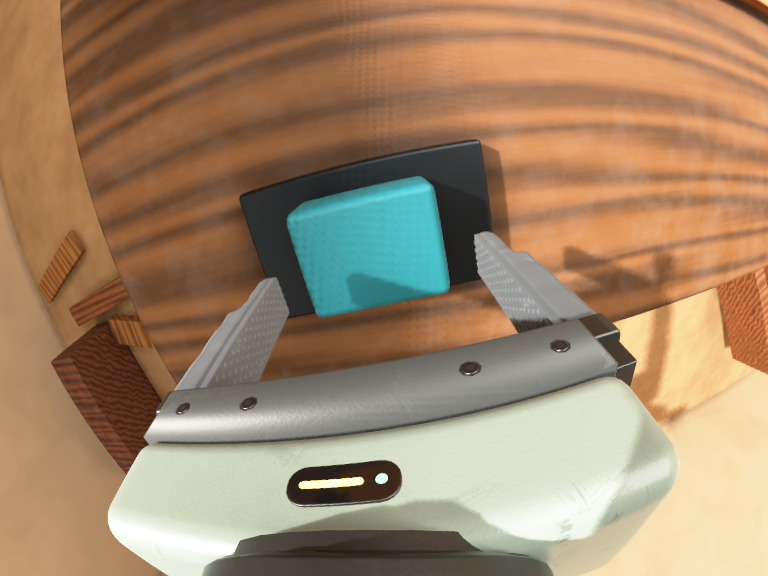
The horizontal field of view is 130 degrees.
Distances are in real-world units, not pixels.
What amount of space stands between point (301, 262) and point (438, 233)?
0.094 meters

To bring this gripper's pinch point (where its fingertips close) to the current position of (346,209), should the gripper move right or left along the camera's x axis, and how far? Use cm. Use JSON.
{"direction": "left", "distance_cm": 2.0}

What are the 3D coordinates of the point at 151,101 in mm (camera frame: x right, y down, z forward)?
(-218, -174, 232)

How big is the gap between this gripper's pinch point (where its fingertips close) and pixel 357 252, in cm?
4.2

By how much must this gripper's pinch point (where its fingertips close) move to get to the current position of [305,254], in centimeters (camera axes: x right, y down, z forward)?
(-4.9, -1.5, 3.7)

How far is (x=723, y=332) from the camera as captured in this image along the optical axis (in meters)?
1.339

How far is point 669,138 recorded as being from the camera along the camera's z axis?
0.810 ft

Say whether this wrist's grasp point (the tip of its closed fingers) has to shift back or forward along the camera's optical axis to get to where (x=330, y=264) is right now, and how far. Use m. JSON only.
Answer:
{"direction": "forward", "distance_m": 0.040}

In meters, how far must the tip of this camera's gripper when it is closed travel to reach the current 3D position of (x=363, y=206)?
0.051

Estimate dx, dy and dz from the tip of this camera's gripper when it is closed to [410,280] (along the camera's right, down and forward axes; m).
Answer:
(0.022, 0.002, 0.046)

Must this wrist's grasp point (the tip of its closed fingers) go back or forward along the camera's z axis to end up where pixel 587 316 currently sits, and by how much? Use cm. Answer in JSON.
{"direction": "back", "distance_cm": 9.9}

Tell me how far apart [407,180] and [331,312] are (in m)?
0.109

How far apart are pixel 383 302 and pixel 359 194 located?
0.076m

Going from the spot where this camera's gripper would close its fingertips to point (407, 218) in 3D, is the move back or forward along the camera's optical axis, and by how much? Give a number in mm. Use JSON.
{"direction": "forward", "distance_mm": 28}

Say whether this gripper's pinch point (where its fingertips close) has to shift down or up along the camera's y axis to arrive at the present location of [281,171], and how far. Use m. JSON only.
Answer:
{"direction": "up", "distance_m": 0.092}

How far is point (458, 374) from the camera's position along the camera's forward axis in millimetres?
67

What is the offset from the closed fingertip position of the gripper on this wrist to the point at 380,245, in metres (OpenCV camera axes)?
(0.001, -0.021, 0.035)

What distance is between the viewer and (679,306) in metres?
1.243

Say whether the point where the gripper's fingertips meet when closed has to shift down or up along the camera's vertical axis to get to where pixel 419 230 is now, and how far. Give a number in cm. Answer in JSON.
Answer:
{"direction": "up", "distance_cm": 3.0}

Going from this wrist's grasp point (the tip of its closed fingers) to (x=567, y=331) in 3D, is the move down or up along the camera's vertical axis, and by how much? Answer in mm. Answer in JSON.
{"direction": "down", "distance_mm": 17}
